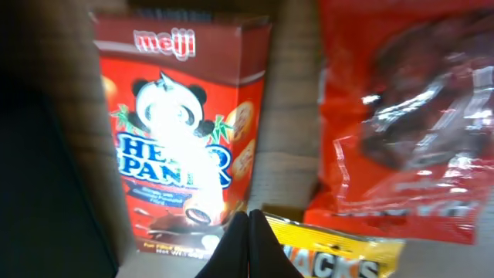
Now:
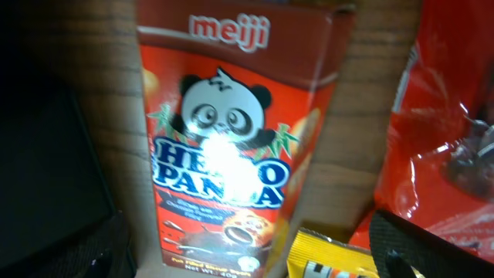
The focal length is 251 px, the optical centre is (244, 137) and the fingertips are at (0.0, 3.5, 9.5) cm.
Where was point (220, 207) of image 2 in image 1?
[179, 191]
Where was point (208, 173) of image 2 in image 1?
[165, 161]
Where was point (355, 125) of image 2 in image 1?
[293, 116]
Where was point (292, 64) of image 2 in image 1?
[218, 67]
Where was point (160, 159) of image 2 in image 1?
[124, 152]
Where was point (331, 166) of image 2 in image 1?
[279, 154]
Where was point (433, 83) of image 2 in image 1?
[341, 77]
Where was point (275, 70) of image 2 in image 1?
[206, 72]
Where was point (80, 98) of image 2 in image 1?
[56, 106]
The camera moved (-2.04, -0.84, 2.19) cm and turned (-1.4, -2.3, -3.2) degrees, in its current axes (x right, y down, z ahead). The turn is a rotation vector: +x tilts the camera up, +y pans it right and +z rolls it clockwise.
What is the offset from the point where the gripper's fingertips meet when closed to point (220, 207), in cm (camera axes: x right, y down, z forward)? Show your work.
Match in image 1: (179, 191)
Lens distortion: small
Corrected for the turn = (179, 191) rotated by (1.4, 2.3, 3.2) degrees = (187, 181)
Parallax in x = 187 - 220 = -33 px
Pixels from centre = 187 - 244 = -57 px
Depth = (focal length * move right - pixels from centre * move ahead) / parallax = (251 * (-2.04) - (-57) * 2.19) / (-33) = (-512.04 - (-124.83)) / (-33) = -387.21 / (-33) = 11.7 cm
Right of the camera = (x - centre x) * depth / focal length = (220 - 244) * 11.7 / 251 = -1.1 cm
Down from the camera = (y - centre y) * depth / focal length = (207 - 137) * 11.7 / 251 = 3.3 cm
Offset = (right, down, depth) - fingertips = (-1.1, 3.3, 11.7) - (0.0, 3.5, 9.5) = (-1.1, -0.2, 2.2) cm
Between the fingers? no
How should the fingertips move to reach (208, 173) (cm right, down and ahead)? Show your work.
Match in image 1: (165, 161)
Lens distortion: small
Corrected for the turn = (165, 161) rotated by (1.4, 2.3, 3.2) degrees = (175, 150)
Parallax in x = 175 - 208 = -33 px
Pixels from centre = 175 - 244 = -69 px
Depth = (focal length * move right - pixels from centre * move ahead) / parallax = (251 * (-2.04) - (-69) * 2.19) / (-33) = (-512.04 - (-151.11)) / (-33) = -360.93 / (-33) = 10.9 cm
Right of the camera = (x - centre x) * depth / focal length = (208 - 244) * 10.9 / 251 = -1.6 cm
Down from the camera = (y - centre y) * depth / focal length = (173 - 137) * 10.9 / 251 = 1.6 cm
Offset = (right, down, depth) - fingertips = (-1.6, 1.6, 10.9) - (0.0, 3.5, 9.5) = (-1.6, -1.9, 1.4) cm
Between the fingers? no
